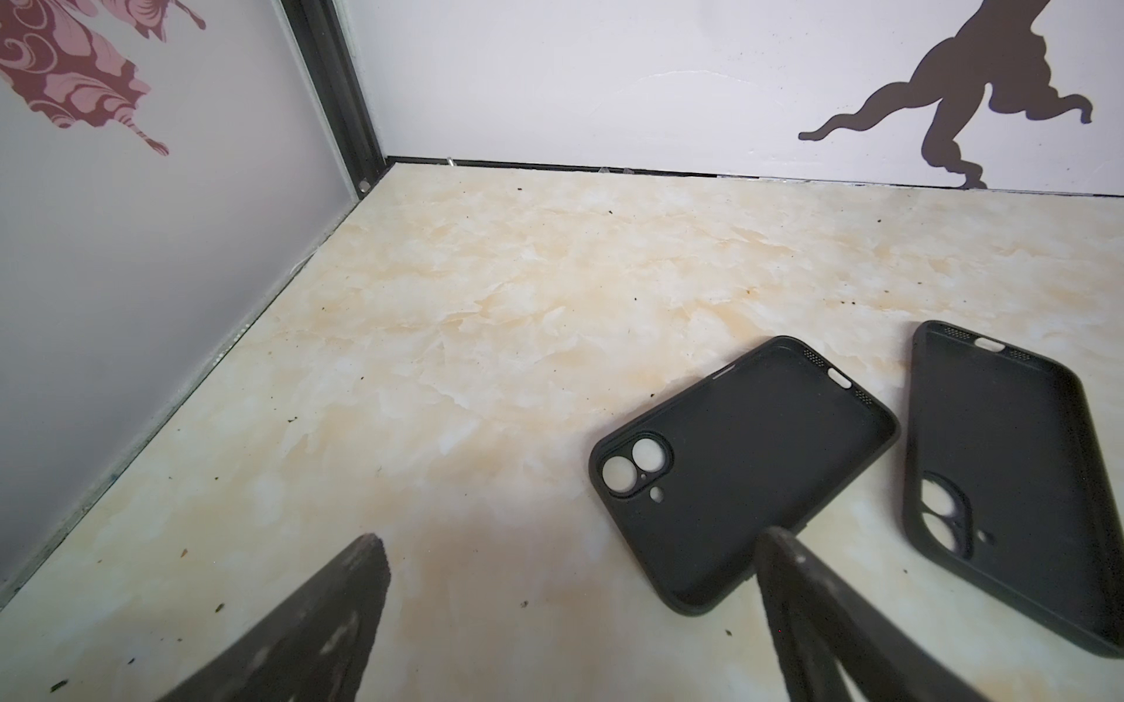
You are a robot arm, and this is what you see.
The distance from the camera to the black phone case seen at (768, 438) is 19.4 cm.
